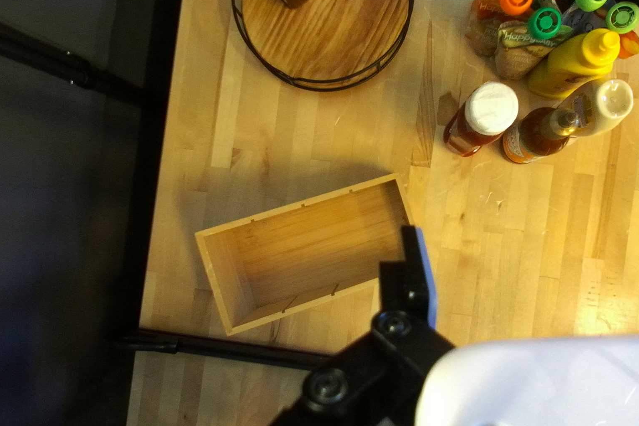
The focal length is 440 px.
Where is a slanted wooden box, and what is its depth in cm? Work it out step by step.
Position in the image: (290, 257)
Edges: (210, 284), (400, 227)
Apparent size = √((400 − 210)² + (284 − 227)²) = 198 px
Real size ≈ 25.6 cm
Depth = focal length × real size / apparent size = 440 × 25.6 / 198 = 56.9 cm
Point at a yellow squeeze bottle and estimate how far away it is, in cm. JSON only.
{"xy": [577, 64], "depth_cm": 49.2}
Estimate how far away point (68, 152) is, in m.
0.66
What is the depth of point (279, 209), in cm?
52.8
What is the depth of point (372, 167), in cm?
61.9
